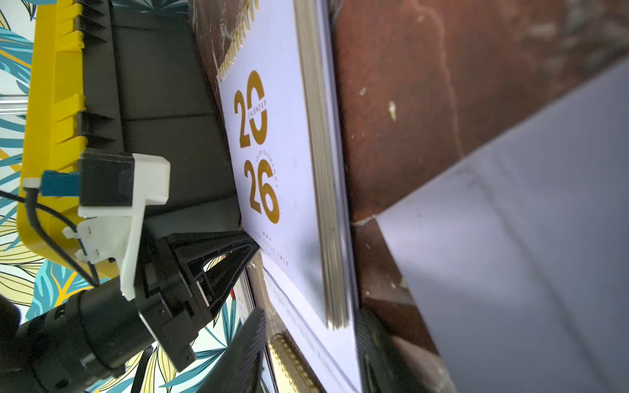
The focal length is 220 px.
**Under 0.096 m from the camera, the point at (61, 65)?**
No

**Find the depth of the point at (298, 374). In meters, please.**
~0.179 m

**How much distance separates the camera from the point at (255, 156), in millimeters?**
~155 mm

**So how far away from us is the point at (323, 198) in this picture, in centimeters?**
~9.0 cm

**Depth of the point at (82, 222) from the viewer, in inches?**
~6.3 in

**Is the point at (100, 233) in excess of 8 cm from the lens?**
Yes

